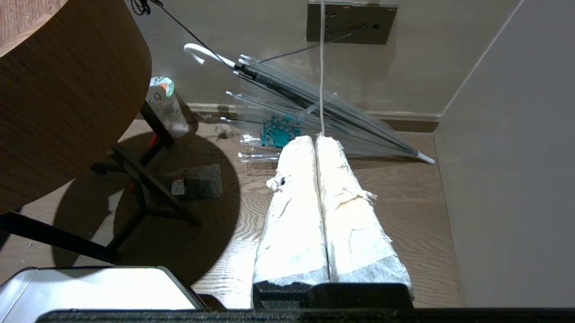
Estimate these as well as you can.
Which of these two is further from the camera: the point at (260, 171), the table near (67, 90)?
The point at (260, 171) is the farther one.

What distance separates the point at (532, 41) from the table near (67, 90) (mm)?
Approximately 700 millimeters.

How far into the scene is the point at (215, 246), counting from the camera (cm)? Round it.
Roughly 75 centimeters.

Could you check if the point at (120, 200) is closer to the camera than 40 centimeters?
No

